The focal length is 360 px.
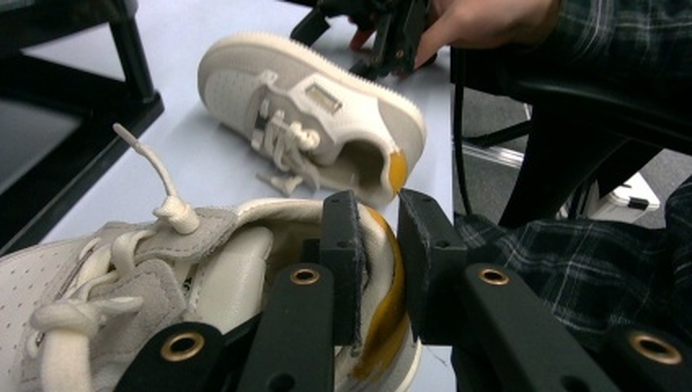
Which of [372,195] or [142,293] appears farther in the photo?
[372,195]

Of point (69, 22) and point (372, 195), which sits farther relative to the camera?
point (372, 195)

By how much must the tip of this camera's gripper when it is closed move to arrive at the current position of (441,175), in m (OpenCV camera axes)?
(0.067, -0.024, 0.171)

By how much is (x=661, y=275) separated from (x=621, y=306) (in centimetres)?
5.9

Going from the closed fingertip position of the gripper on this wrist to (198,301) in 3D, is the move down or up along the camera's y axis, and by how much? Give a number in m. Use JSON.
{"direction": "down", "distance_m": 0.023}

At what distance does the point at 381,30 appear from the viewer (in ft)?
0.96

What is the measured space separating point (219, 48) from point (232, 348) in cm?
21.6

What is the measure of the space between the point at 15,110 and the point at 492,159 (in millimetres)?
1396

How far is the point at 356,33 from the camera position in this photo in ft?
1.22

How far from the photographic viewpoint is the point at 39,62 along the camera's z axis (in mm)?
268

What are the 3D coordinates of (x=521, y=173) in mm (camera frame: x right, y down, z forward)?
(219, -28, 442)

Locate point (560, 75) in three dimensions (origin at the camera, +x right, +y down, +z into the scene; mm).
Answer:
(203, -114, 333)

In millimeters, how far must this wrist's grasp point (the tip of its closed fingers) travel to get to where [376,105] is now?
127

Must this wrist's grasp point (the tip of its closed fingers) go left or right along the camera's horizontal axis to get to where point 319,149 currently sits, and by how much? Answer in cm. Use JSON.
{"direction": "left", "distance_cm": 2.6}

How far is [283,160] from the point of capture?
0.23 m

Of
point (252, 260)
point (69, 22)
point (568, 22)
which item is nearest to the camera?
point (252, 260)

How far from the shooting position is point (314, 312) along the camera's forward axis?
61mm

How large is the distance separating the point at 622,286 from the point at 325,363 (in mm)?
281

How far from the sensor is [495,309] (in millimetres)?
62

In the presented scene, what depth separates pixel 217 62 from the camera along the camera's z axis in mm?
228

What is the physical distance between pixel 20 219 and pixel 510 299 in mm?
236

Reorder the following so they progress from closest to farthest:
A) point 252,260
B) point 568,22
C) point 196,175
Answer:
point 252,260 < point 196,175 < point 568,22

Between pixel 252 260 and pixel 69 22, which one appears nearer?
pixel 252 260

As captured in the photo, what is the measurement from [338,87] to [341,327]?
17.3cm

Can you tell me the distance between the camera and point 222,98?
0.24m

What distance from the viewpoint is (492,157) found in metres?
1.38

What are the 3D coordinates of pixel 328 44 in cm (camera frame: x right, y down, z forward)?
(-1.9, -16.4, 38.4)
